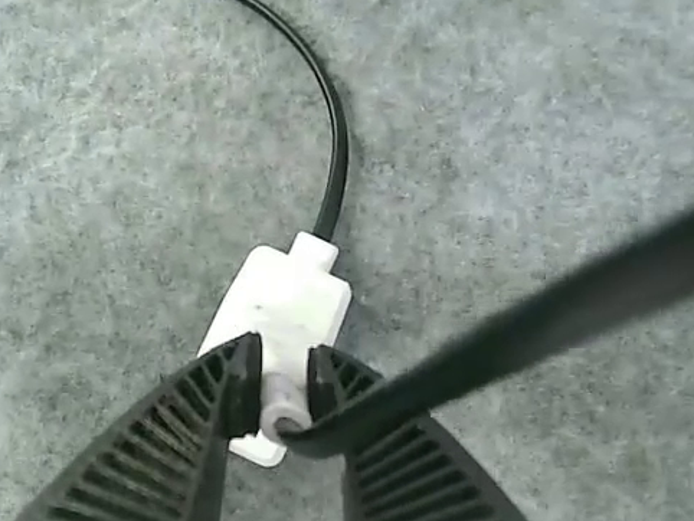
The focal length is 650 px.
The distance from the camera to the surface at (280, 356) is 143 mm.
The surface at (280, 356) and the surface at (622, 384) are 83 mm apart.
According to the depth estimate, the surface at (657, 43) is 166 mm from the camera.
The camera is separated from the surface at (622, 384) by 158 mm.
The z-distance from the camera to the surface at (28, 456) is 188 mm.
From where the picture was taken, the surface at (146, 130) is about 193 mm away.
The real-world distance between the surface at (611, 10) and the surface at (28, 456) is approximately 202 mm.
